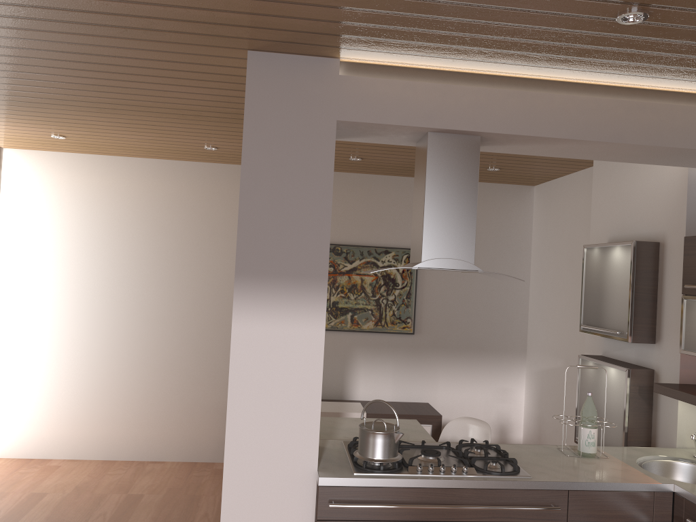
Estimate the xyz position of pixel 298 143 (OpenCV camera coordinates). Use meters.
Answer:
(-0.22, -0.51, 2.61)

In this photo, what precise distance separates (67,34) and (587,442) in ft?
10.0

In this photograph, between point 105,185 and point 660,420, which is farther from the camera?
point 105,185

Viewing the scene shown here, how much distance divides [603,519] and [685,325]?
3.54 feet

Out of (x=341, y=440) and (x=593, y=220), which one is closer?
(x=341, y=440)

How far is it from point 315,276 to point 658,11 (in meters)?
1.60

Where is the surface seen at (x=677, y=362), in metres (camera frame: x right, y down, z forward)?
(1.83, 0.56, 3.33)

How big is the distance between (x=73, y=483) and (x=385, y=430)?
3.27m

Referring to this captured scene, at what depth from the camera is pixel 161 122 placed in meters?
3.99

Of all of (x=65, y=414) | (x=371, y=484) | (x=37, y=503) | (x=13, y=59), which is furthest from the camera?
(x=65, y=414)

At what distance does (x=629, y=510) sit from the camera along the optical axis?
8.74ft

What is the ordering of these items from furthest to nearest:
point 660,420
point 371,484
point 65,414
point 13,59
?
point 65,414, point 660,420, point 13,59, point 371,484

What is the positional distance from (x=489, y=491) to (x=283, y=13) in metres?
2.12

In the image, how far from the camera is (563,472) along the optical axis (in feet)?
9.07

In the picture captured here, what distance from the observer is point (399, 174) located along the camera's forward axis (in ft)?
18.2

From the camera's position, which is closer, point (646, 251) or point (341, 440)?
point (341, 440)

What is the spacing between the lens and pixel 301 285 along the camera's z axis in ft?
8.55

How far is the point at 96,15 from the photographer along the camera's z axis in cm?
232

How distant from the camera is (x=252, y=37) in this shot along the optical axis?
8.04ft

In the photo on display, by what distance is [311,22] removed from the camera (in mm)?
2266

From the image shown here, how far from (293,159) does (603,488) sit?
1.98m

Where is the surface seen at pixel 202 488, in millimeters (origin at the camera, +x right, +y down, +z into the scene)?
(-1157, 1804, 4784)

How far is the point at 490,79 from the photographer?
2740mm
